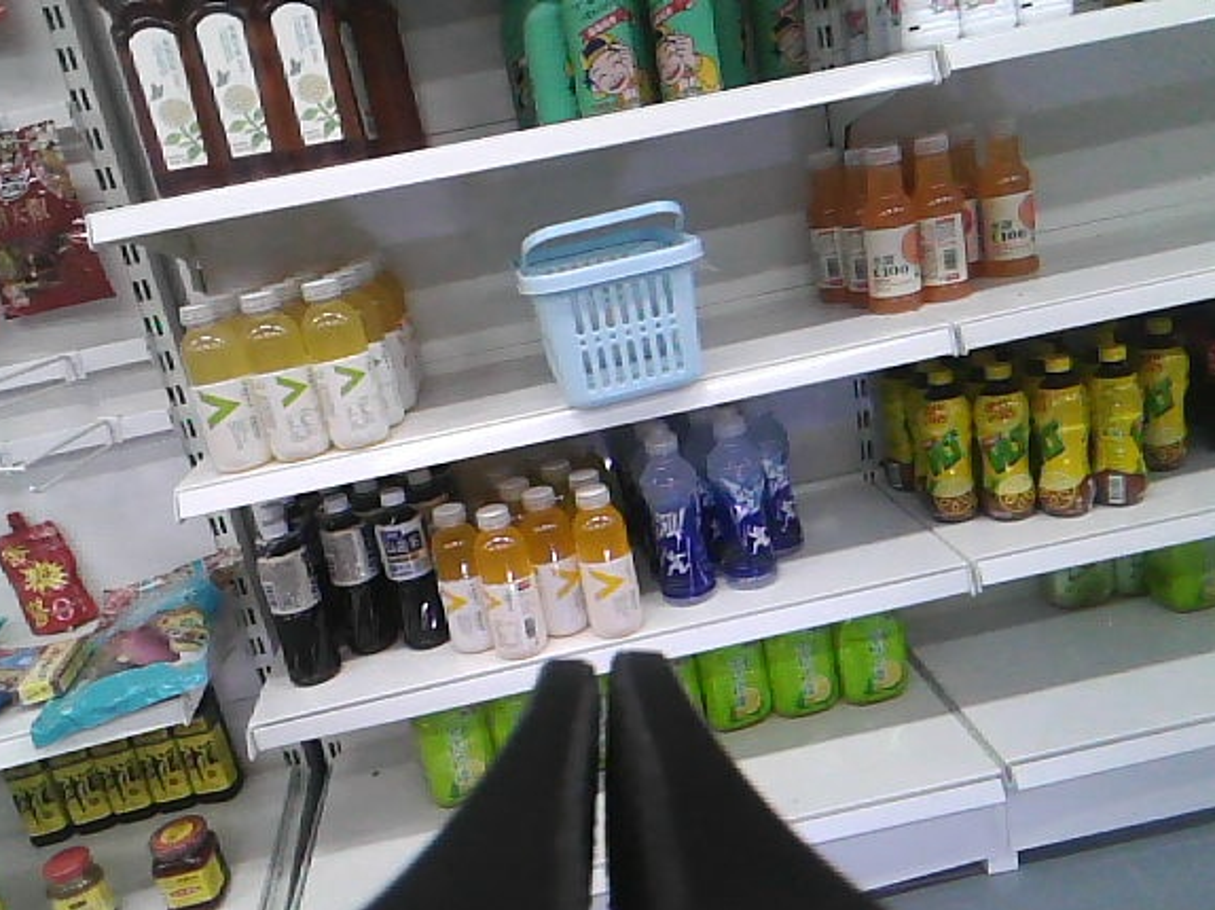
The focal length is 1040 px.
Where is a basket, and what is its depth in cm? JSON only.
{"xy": [610, 284], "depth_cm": 108.7}
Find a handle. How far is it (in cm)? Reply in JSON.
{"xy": [648, 210], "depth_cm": 108.5}
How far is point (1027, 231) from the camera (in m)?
1.213
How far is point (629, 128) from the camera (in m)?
1.076
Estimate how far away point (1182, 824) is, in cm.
136.8
